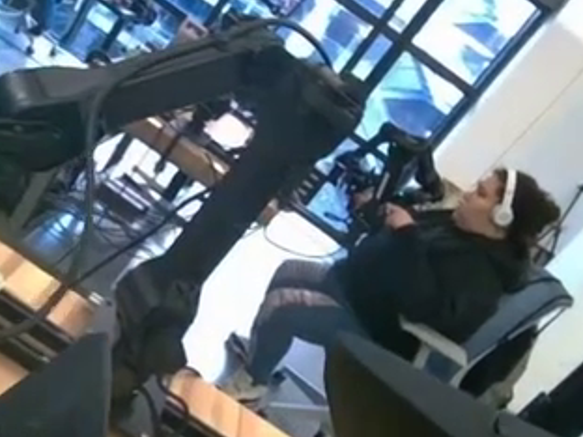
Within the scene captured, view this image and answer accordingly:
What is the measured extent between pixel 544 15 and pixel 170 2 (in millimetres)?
2462

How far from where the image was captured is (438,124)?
4611 mm

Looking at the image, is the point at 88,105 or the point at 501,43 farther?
the point at 501,43

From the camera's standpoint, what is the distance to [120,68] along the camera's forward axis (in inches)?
17.98

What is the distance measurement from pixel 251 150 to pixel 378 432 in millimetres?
486

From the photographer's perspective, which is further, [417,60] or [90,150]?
[417,60]

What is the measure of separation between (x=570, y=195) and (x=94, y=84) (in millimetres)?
4395

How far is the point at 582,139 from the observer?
4346 millimetres

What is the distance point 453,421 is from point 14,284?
2.353ft

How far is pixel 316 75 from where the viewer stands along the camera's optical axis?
1.717ft

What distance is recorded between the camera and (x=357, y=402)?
0.09 meters

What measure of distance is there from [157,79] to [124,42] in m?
3.71

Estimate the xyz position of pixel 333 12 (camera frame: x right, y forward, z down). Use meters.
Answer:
(0.243, 3.966, -1.293)

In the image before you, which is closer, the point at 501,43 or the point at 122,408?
the point at 122,408

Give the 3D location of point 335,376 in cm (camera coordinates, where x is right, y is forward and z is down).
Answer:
(0.7, 10.3, 2.6)

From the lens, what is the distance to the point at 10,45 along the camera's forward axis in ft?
12.60

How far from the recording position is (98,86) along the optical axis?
43.6 cm

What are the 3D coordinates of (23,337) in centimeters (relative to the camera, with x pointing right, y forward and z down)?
(-29.1, 61.6, 12.9)

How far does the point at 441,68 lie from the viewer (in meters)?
4.58

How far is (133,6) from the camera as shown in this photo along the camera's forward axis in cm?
384.2

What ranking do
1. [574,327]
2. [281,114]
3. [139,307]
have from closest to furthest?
[281,114], [139,307], [574,327]

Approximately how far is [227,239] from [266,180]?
0.235ft

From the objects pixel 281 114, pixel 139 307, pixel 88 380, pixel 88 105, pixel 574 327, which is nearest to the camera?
pixel 88 380
